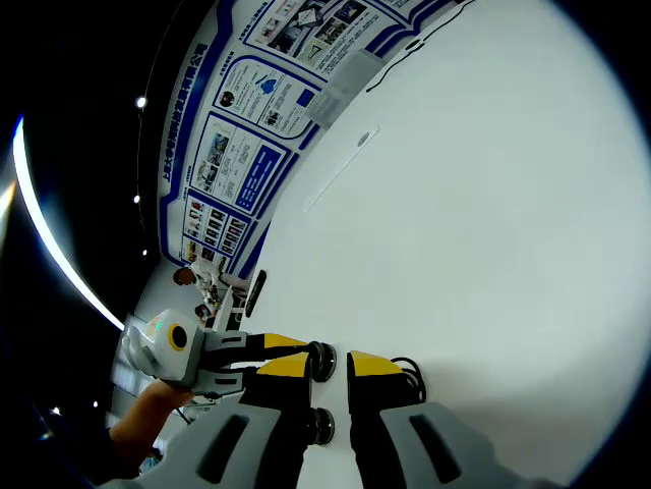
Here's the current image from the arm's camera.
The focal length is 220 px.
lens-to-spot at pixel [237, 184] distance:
2378 mm
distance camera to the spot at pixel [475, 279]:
113 mm
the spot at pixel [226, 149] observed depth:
2012 mm
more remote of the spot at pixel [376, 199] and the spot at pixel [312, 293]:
the spot at pixel [312, 293]
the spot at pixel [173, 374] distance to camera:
135 mm
